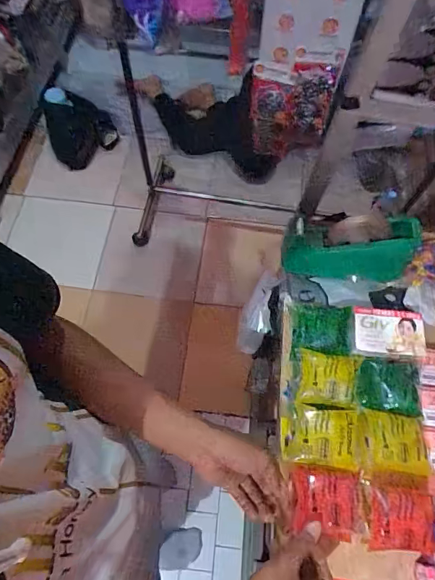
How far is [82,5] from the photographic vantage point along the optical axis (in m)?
0.849

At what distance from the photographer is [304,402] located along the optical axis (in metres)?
0.568

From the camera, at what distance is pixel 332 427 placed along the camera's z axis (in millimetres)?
530

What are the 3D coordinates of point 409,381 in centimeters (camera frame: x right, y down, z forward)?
(26.6, 12.7, 56.2)

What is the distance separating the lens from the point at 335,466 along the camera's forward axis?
20.63 inches

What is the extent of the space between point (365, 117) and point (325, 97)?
579 millimetres

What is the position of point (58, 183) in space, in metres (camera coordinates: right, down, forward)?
(-0.674, -0.451, 1.713)

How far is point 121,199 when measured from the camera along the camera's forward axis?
1681mm

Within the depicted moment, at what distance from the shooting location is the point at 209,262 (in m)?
1.738

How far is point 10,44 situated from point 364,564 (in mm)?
1949

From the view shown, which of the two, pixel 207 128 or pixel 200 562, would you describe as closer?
pixel 200 562

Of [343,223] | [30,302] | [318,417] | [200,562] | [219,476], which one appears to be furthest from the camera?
[200,562]

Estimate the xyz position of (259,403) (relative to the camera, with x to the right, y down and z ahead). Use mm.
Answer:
(130, 349, 1249)

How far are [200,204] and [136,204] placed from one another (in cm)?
26.9

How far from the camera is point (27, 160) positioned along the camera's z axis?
170.4cm

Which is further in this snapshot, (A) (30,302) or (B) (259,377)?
(B) (259,377)

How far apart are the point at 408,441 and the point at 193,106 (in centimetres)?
164.4

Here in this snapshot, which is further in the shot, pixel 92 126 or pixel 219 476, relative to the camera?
pixel 92 126

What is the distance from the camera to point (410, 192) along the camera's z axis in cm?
62.1

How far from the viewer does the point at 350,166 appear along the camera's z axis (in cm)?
58.6

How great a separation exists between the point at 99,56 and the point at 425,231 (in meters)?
1.719

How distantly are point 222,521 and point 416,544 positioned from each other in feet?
2.743

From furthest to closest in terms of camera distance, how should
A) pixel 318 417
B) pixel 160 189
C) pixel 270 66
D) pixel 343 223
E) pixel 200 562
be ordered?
pixel 160 189, pixel 200 562, pixel 270 66, pixel 343 223, pixel 318 417
